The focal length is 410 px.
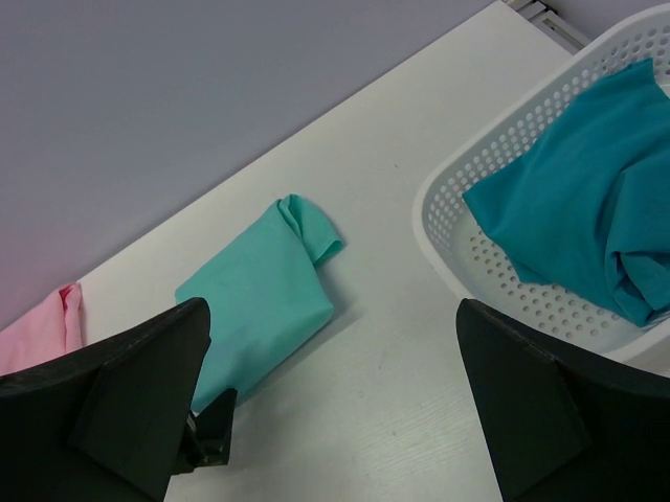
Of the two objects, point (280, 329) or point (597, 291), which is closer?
point (597, 291)

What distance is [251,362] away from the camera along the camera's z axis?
1.552ft

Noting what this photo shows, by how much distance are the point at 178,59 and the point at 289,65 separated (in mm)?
150

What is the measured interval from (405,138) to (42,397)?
1.823 ft

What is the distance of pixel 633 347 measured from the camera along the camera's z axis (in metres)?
0.286

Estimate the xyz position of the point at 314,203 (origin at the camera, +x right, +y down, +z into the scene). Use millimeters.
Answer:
(-26, -66, 593)

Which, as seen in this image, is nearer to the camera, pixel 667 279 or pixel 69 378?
pixel 69 378

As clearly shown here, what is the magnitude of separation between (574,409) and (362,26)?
608 mm

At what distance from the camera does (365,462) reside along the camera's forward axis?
1.370ft

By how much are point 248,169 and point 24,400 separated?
2.136 feet

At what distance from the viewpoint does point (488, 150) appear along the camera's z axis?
1.405 feet

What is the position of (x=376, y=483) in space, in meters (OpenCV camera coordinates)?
(0.043, 0.232, 0.405)

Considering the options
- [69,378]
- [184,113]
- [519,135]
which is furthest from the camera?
[184,113]

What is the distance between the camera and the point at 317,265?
546mm

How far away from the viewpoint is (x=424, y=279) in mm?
473

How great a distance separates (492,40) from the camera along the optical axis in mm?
577

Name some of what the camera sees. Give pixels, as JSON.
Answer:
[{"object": "white mesh basket", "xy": [461, 252]}]

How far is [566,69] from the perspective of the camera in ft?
1.333
